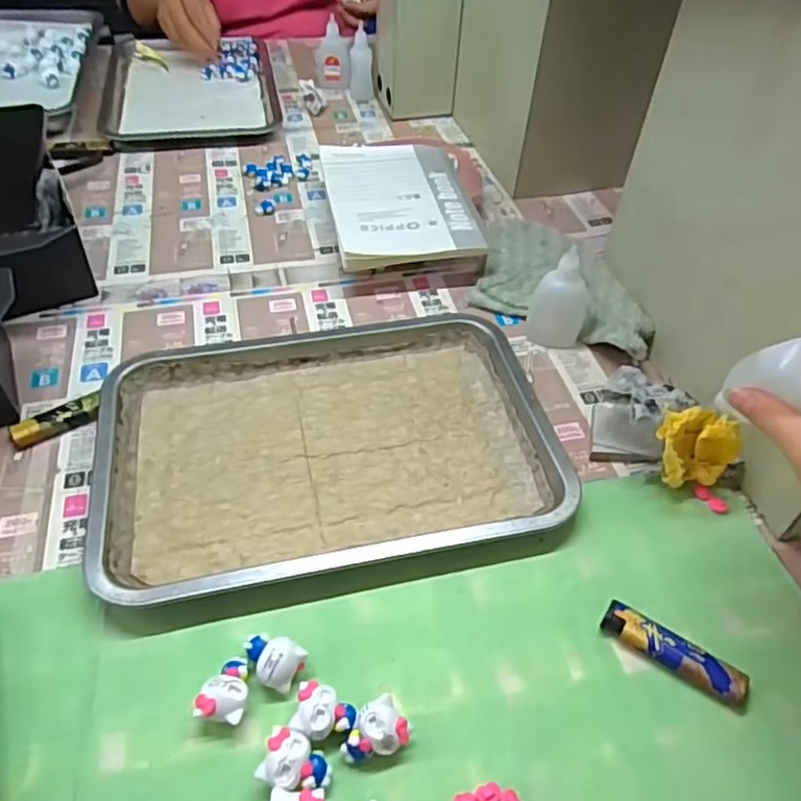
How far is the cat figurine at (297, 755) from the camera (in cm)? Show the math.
Endpoints: (254, 771), (331, 771)
Real size ≈ 3.8 cm
Size in the image = 331 - 254 = 77 px
Focal length ≈ 650 px
Distance from the camera = focal length × real size / size in the image = 650 × 3.8 / 77 = 32.1 cm
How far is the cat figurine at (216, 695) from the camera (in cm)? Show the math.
Endpoints: (232, 658), (232, 725)
Real size ≈ 3.6 cm
Size in the image = 725 - 658 = 67 px
Distance from the camera = focal length × real size / size in the image = 650 × 3.6 / 67 = 34.9 cm
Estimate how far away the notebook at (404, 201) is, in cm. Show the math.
Endpoints: (330, 209), (476, 209)
Real size ≈ 14.4 cm
Size in the image = 476 - 330 = 146 px
Distance from the camera = focal length × real size / size in the image = 650 × 14.4 / 146 = 64.1 cm
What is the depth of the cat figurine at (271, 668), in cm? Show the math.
Endpoints: (244, 642), (296, 674)
Real size ≈ 3.3 cm
Size in the image = √((296 - 244)² + (674 - 642)²) = 61 px
Distance from the camera = focal length × real size / size in the image = 650 × 3.3 / 61 = 35.2 cm
